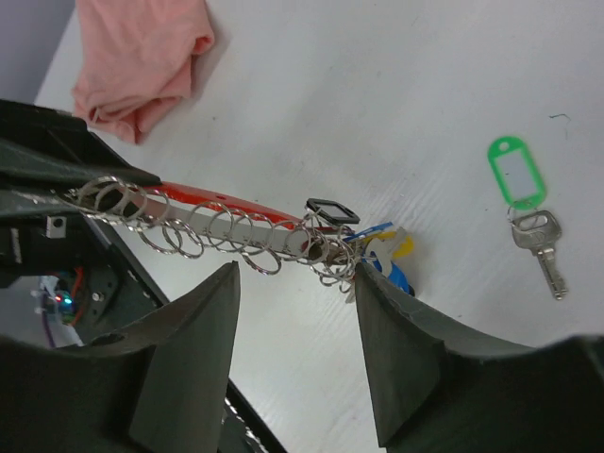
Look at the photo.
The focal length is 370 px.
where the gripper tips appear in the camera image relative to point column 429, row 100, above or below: Below
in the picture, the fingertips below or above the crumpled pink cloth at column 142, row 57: Below
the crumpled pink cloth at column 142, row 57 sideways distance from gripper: Left: 158 mm
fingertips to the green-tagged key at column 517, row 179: 164 mm
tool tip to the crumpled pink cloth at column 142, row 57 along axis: 285 mm
